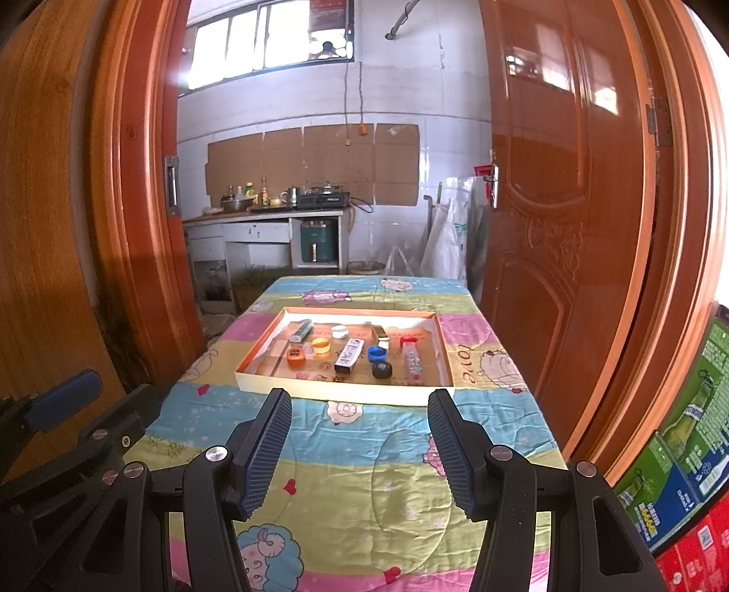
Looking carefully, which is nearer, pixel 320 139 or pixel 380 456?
pixel 380 456

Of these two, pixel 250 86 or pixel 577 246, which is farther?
pixel 250 86

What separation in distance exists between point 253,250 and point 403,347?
80.28 inches

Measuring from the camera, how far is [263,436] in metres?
0.09

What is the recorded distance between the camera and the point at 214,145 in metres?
2.16

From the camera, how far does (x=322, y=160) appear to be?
85.59 inches

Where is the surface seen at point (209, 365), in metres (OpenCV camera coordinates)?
(-0.258, 0.112, 0.442)

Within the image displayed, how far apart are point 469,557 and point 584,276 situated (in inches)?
24.89

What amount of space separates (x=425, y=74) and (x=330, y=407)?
2.49 meters

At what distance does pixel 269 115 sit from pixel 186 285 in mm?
2234

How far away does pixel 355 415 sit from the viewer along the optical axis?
354 millimetres

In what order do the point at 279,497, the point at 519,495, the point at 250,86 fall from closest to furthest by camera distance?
1. the point at 519,495
2. the point at 279,497
3. the point at 250,86

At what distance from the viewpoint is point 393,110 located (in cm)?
200.5

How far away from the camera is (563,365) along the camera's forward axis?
63.7cm

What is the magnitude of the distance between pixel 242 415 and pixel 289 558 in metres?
0.20

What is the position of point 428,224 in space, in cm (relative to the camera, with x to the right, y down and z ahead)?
(49.0, -55.4, 223.8)

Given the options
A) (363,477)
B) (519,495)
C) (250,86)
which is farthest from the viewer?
(250,86)

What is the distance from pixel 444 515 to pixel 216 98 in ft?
9.81

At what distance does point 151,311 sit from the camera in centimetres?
36.5

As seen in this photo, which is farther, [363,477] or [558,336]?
[558,336]

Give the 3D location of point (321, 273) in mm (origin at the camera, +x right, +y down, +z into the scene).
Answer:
(-299, -155, 2055)

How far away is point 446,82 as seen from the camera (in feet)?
6.16

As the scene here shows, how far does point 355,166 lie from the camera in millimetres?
2180
